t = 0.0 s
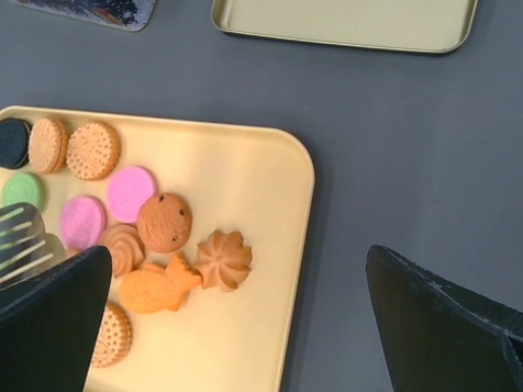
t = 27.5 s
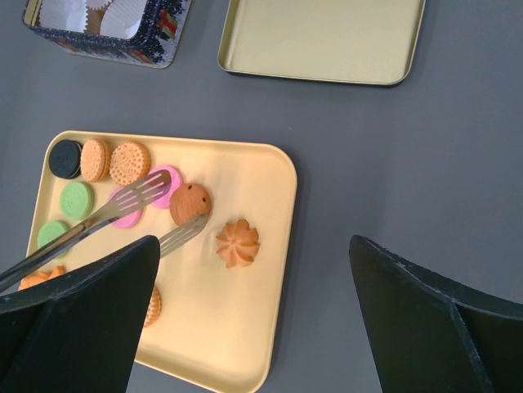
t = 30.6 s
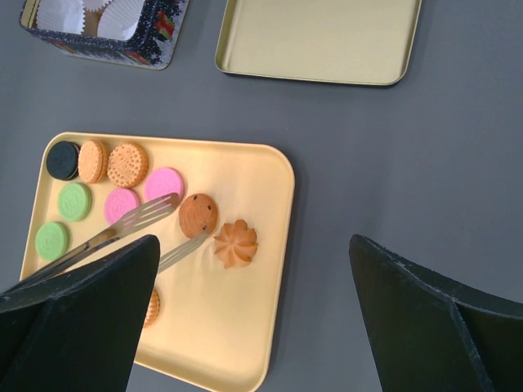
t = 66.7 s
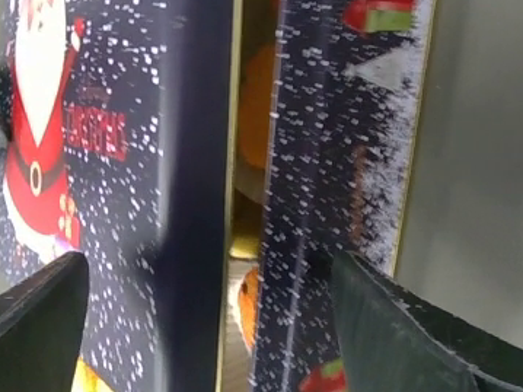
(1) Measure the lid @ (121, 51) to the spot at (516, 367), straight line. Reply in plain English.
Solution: The segment joining the lid @ (121, 51) and the spot at (516, 367) has a length of 0.117 m.
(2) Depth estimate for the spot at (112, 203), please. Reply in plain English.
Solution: From the lens, the spot at (112, 203) is about 0.157 m away.
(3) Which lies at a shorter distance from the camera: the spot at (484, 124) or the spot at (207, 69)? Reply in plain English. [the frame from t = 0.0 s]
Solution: Of the spot at (484, 124) and the spot at (207, 69), nearest the camera position is the spot at (484, 124).
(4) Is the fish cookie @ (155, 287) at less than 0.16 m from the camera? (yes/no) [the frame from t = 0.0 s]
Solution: no
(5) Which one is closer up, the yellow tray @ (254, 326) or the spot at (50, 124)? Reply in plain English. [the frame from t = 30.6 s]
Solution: Of the yellow tray @ (254, 326) and the spot at (50, 124), the one in front from the camera's view is the yellow tray @ (254, 326).
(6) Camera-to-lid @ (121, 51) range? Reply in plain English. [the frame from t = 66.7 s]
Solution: Measured from the camera, the lid @ (121, 51) is 0.149 m away.
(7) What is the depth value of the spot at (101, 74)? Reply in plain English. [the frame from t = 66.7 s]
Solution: The spot at (101, 74) has a depth from the camera of 0.159 m.
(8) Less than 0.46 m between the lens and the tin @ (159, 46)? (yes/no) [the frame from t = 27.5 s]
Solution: yes
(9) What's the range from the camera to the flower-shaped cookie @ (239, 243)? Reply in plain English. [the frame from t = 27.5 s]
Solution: The estimated depth of the flower-shaped cookie @ (239, 243) from the camera is 0.287 m.
